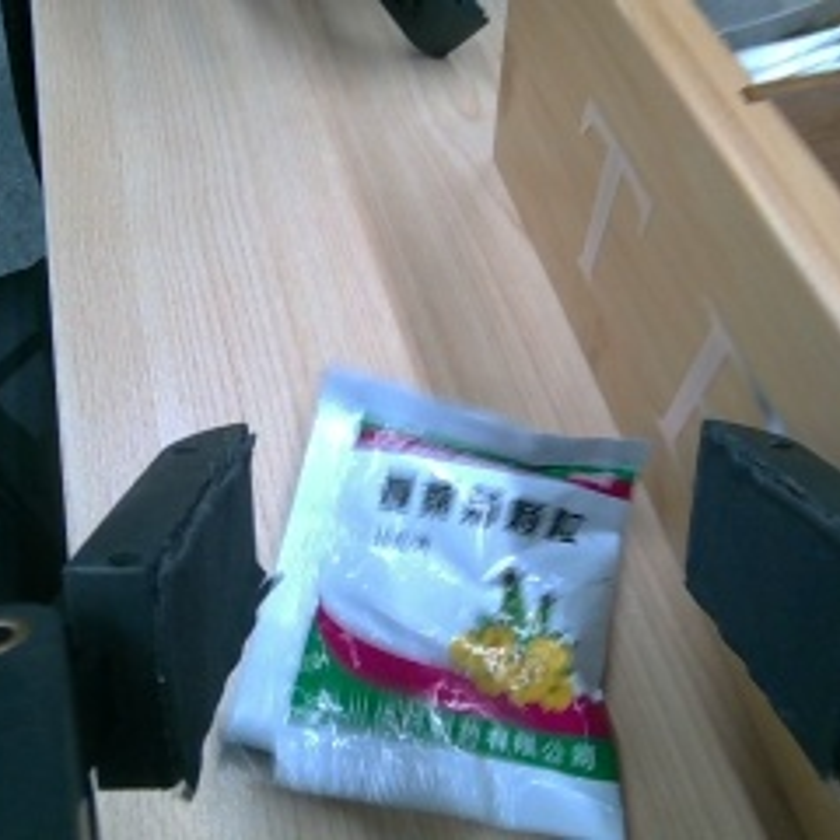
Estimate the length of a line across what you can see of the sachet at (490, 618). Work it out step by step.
Physical span ~ 6.6 cm
Endpoints: (279, 569), (606, 645)
Apparent span = sqrt((606 - 279)**2 + (645 - 569)**2) = 336 px
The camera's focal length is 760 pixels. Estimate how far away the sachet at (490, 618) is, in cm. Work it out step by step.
Depth = focal length * physical span / apparent span = 760 * 6.6 / 336 = 14.9 cm
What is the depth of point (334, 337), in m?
0.186
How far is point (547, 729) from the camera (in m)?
0.132
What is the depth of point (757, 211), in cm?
10.5
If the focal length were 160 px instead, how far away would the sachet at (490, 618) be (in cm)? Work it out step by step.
Depth = focal length * physical span / apparent span = 160 * 6.6 / 336 = 3.1 cm
